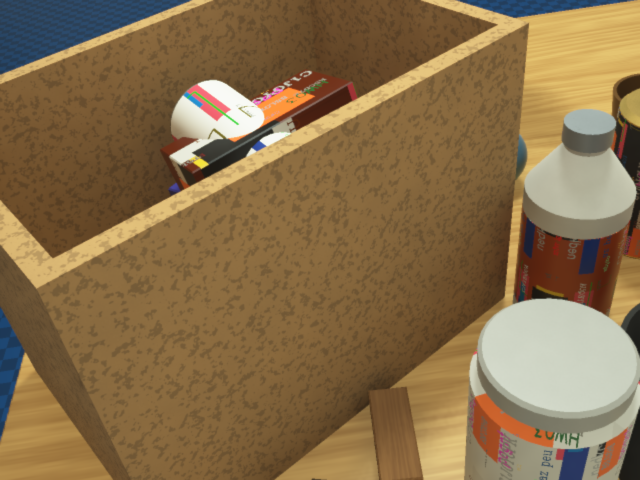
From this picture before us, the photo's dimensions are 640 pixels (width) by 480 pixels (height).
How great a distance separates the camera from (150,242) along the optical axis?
30.0 centimetres

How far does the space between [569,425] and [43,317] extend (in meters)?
0.23

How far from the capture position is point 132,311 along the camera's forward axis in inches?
12.21

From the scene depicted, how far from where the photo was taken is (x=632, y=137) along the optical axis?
1.659ft

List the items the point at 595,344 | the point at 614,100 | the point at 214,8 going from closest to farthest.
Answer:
1. the point at 595,344
2. the point at 214,8
3. the point at 614,100

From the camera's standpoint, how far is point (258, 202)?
13.01 inches

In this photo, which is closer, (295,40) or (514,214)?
(295,40)

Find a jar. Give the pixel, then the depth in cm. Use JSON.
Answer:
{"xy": [551, 394], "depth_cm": 31.8}

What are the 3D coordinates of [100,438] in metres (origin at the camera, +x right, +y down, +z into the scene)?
(-0.117, 0.106, 0.380)

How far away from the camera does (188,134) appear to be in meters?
0.46

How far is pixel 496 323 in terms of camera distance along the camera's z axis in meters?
0.35

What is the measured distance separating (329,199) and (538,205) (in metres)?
0.16

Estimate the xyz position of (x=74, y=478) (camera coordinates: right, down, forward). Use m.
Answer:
(-0.159, 0.155, 0.463)

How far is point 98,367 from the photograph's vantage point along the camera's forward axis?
31.2 centimetres

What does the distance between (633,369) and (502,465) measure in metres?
0.08

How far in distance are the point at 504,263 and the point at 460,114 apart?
15.8cm

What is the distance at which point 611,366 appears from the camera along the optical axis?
326mm

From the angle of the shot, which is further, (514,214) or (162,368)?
(514,214)
